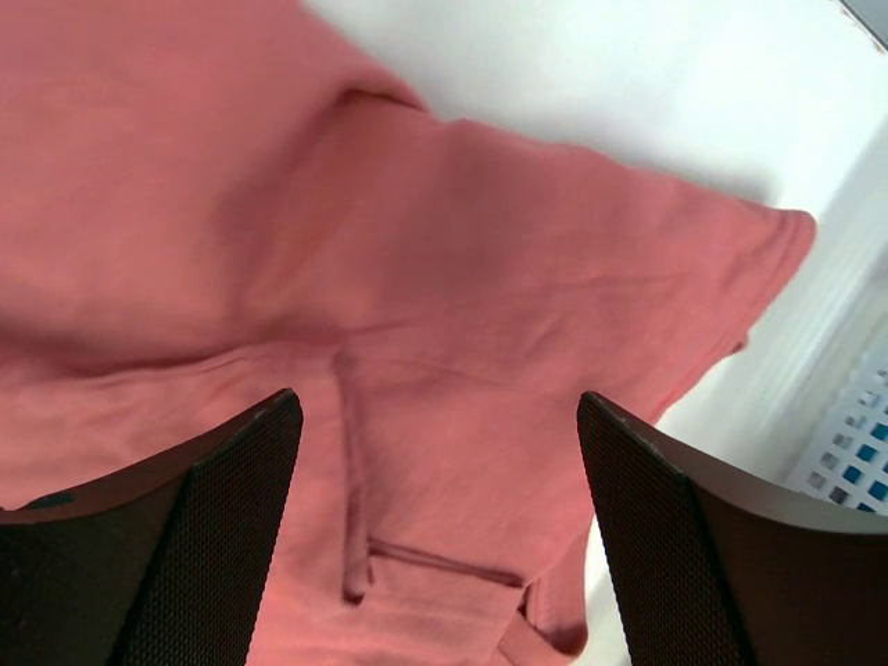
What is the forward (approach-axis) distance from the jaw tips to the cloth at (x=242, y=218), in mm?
Roughly 57 millimeters.
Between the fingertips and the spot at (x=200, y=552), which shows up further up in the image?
The fingertips.
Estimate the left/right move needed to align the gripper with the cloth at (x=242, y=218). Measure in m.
0.063 meters to the left.
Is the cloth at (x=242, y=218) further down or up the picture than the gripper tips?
Up.
